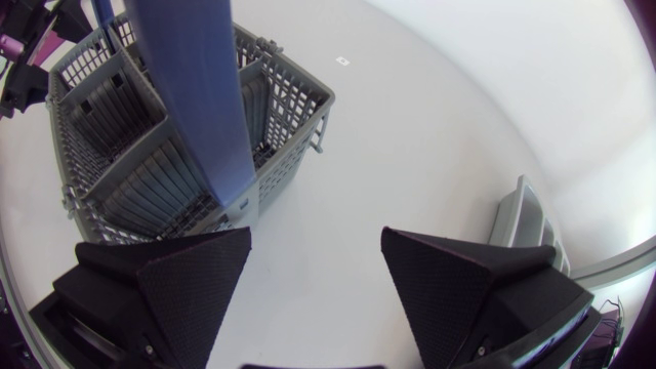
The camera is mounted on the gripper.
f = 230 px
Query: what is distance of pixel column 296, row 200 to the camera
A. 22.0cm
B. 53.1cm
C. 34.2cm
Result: A
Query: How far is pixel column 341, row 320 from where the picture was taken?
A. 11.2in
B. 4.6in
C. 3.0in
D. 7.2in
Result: D
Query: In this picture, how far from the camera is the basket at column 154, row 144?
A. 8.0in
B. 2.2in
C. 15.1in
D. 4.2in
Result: D
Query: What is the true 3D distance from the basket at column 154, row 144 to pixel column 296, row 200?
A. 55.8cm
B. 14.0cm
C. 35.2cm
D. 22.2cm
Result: B
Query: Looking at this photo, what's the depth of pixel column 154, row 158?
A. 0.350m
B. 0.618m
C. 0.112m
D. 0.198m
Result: C
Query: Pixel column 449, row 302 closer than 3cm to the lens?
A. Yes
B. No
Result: B
